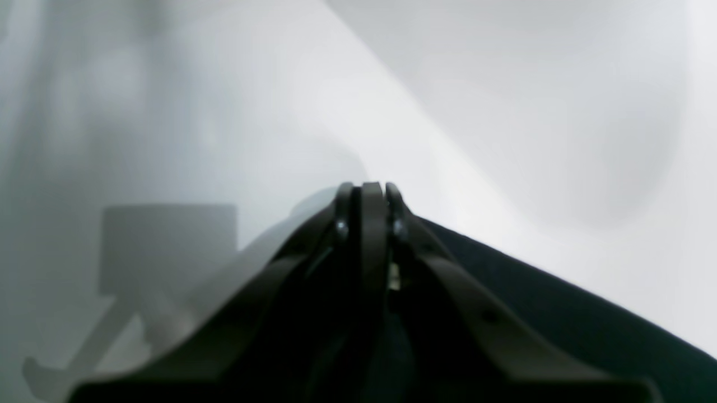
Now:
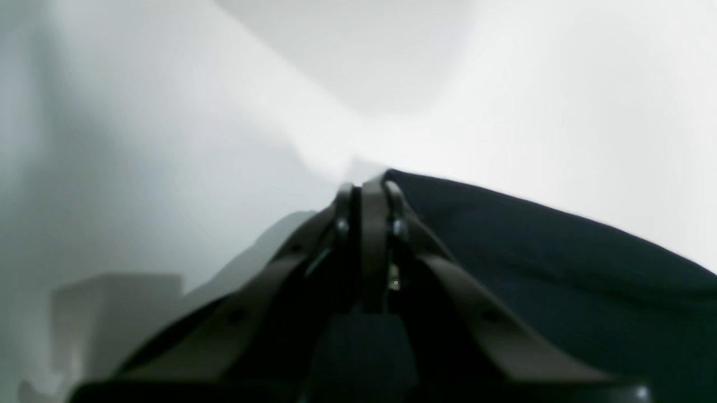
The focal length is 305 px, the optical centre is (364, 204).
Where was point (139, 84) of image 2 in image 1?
[271, 138]
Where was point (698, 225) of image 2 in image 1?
out of view
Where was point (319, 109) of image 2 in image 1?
[482, 201]
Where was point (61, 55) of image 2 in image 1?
[190, 90]
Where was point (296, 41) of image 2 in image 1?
[463, 102]
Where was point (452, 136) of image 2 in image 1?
[655, 264]
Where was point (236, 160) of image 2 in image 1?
hidden
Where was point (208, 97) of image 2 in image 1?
[349, 166]
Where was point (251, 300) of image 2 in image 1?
on the gripper
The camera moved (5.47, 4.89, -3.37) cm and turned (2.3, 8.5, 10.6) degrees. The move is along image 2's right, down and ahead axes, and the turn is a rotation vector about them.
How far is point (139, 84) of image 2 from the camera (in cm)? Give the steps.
Match in image 1: (271, 138)
Lens distortion: small
Without the rotation = (271, 138) rotated by (-2.3, -8.5, -10.6) degrees = (210, 170)
Parallax in y = 170 - 84 = 86 px
Pixels from centre = 170 - 204 = -34 px
Depth = (focal length · move down - pixels from centre · move ahead) / parallax = (305 · 4.89 - (-34) · (-3.37)) / 86 = (1491.45 - 114.58) / 86 = 1376.87 / 86 = 16.0 cm
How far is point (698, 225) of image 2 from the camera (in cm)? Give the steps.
Match in image 1: out of view, so can't triangulate
Depth ≈ 18.9 cm
